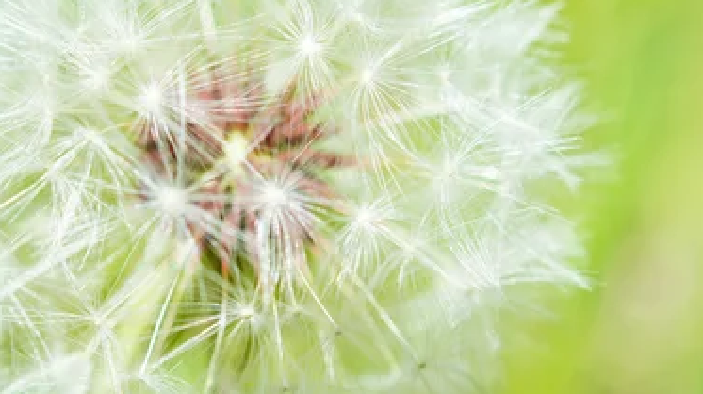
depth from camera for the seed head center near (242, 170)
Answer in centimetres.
12.7 cm.
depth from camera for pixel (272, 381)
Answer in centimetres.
12.9 cm.
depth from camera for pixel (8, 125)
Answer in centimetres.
13.5 cm.
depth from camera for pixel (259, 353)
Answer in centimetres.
12.8 cm.
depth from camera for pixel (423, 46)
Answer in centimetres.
13.7 cm.
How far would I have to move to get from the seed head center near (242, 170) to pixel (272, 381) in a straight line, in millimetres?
14 mm.
